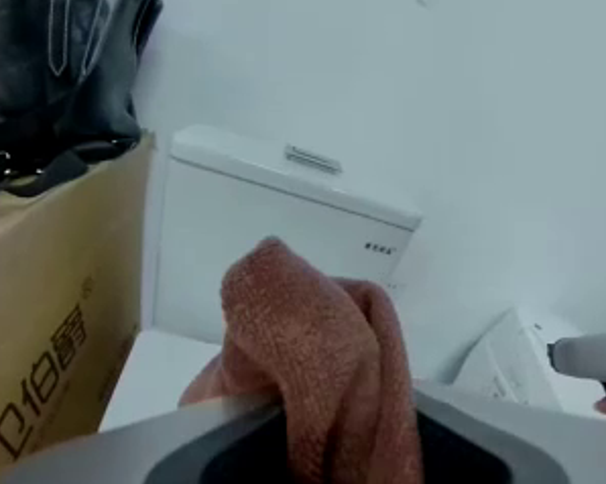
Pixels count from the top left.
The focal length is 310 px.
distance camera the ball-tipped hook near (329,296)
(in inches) No ball-tipped hook visible
Can you see the cloth? Yes
